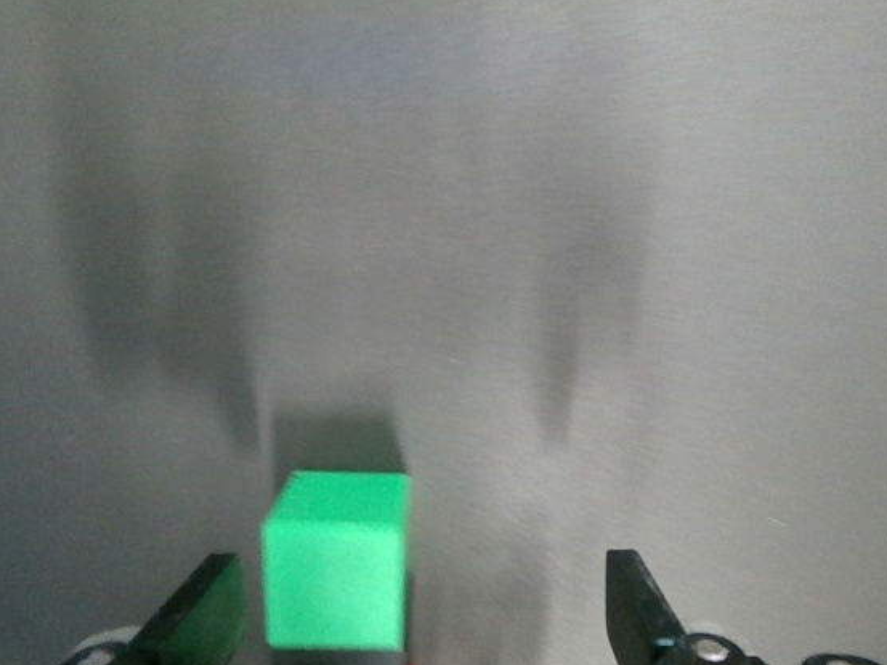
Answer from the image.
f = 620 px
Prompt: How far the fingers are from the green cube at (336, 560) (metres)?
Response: 0.028 meters

